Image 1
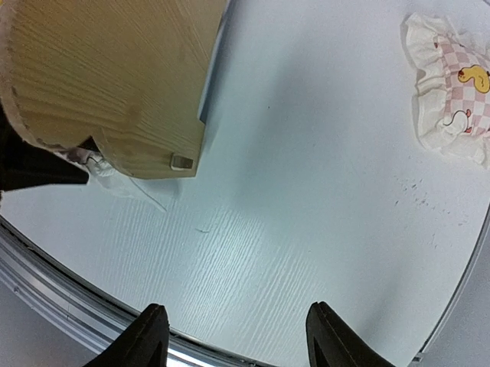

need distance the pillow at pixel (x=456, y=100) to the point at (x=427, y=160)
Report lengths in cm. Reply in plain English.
Measured in 3D, the distance from the pillow at pixel (x=456, y=100) to the point at (x=427, y=160) is 8.7 cm.
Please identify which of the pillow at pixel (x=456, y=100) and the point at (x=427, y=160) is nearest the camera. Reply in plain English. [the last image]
Between the pillow at pixel (x=456, y=100) and the point at (x=427, y=160), the one more in the foreground is the pillow at pixel (x=456, y=100).
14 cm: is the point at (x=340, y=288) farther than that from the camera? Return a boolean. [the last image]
True
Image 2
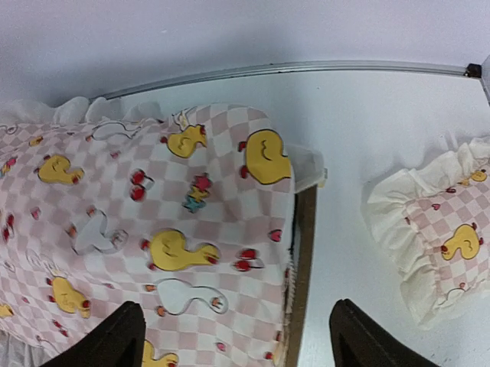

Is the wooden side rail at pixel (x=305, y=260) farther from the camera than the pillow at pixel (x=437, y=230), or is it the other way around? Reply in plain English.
For the wooden side rail at pixel (x=305, y=260) versus the pillow at pixel (x=437, y=230), the deeper object is the pillow.
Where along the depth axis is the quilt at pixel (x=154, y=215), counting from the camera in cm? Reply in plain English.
Measured from the camera, the quilt at pixel (x=154, y=215) is 17.8 cm away.
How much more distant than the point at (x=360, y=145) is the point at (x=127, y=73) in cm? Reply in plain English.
With the point at (x=360, y=145) set to zero depth, the point at (x=127, y=73) sits at 7.6 cm.
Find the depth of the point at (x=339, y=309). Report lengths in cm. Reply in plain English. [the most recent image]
The point at (x=339, y=309) sits 9.1 cm from the camera.
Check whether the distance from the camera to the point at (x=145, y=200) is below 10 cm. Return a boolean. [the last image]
False
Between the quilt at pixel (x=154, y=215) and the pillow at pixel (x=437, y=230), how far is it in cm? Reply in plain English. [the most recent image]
A string stretched from the pillow at pixel (x=437, y=230) to the quilt at pixel (x=154, y=215) would measure 27.3 cm.
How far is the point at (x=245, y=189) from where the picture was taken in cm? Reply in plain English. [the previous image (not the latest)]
The point at (x=245, y=189) appears at a camera distance of 30.0 cm.
